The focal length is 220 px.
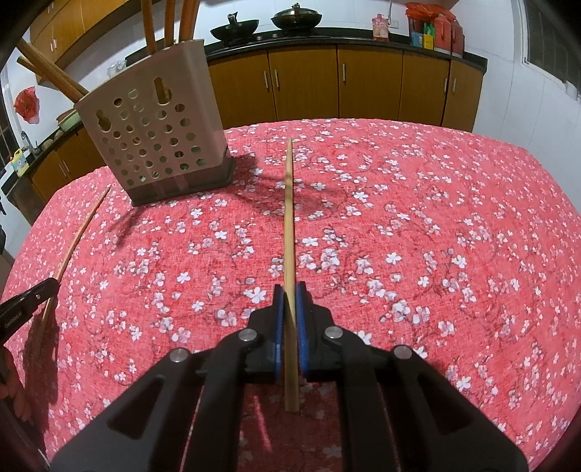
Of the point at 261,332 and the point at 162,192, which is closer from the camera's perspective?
the point at 261,332

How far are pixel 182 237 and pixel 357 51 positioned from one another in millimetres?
1332

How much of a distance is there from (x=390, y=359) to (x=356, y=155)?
0.214 metres

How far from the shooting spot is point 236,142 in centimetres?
26.8

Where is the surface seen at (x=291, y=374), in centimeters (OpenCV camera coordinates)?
(0.1, 6.9, 9.7)

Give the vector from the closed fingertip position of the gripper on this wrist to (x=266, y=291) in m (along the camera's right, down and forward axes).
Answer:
(-0.015, -0.003, 0.004)

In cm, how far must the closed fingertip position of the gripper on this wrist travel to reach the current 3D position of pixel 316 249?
3.8

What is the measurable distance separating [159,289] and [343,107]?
137.3cm

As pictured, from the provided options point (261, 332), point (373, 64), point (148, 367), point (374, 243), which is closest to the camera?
point (261, 332)

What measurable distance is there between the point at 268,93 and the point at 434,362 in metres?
1.336

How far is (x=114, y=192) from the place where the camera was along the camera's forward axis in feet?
0.803

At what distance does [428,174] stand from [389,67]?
1266 millimetres

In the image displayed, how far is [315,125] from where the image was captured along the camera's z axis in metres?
0.282

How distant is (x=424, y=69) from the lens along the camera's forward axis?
90.1cm

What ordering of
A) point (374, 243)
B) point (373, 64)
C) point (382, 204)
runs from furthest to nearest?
point (373, 64), point (382, 204), point (374, 243)

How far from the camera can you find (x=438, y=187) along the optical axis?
182mm

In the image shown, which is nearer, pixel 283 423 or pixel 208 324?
pixel 283 423

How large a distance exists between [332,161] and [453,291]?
0.168 metres

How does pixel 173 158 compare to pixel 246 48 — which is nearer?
pixel 173 158

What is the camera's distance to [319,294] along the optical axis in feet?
0.421

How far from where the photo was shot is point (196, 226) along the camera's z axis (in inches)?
6.98

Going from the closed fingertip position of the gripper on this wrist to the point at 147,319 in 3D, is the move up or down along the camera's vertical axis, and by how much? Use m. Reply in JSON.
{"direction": "down", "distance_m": 0.021}

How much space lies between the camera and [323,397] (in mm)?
90

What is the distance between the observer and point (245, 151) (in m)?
0.249

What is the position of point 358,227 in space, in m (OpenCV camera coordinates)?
(0.050, -0.007, 0.159)

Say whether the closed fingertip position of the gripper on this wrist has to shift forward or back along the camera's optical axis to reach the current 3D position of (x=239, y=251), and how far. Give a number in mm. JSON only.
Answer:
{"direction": "forward", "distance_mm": 26}

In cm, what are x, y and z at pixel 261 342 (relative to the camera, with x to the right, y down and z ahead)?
(-1.0, 3.7, 7.1)
